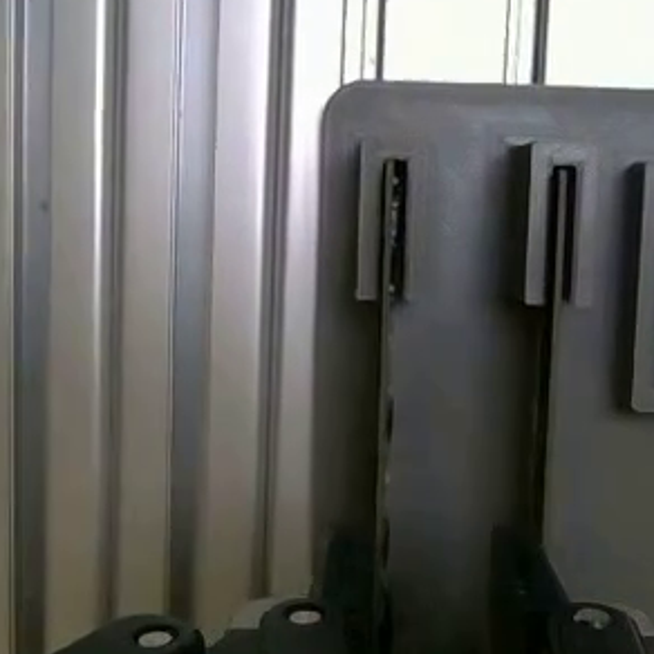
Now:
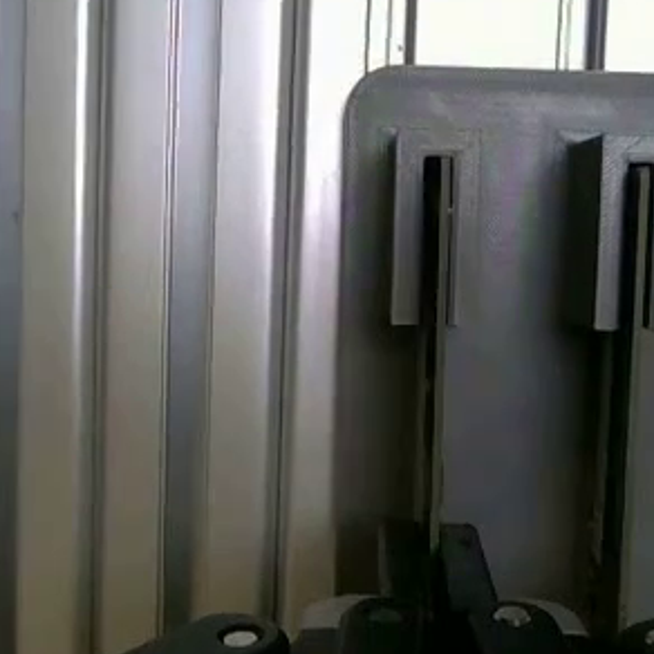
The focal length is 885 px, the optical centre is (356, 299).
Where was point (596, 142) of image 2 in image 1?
[528, 147]
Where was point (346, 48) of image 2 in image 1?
[323, 65]
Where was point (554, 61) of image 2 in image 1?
[501, 76]
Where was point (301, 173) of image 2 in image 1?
[285, 172]
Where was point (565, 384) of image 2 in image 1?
[508, 350]
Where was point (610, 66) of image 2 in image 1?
[548, 80]
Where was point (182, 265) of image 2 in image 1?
[185, 249]
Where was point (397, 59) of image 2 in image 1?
[367, 74]
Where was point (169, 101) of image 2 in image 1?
[173, 110]
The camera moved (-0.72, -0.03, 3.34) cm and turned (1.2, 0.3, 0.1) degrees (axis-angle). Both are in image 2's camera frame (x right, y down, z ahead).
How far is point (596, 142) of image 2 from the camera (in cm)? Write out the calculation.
Match in image 1: (528, 147)
Lens distortion: small
With the camera's turn undone = (528, 147) rotated by (-1.2, -0.3, -0.1) degrees = (522, 166)
Shift in x = 522 - 596 = -74 px
Pixels from centre = 522 - 356 = 166 px
Depth = (focal length * move right - pixels from centre * move ahead) / shift = (885 * (-0.72) - 166 * 3.34) / (-74) = (-637.2 - 554.44) / (-74) = -1191.64 / (-74) = 16.1 cm
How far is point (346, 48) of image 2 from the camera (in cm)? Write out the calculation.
Match in image 1: (323, 65)
Lens distortion: small
With the camera's turn undone = (323, 65) rotated by (-1.2, -0.3, -0.1) degrees = (318, 85)
Shift in y = 85 - 48 = 37 px
Pixels from centre = 85 - 299 = -214 px
Depth = (focal length * move down - pixels from centre * move ahead) / shift = (885 * (-0.03) - (-214) * 3.34) / 37 = (-26.55 - (-714.76)) / 37 = 688.21 / 37 = 18.6 cm
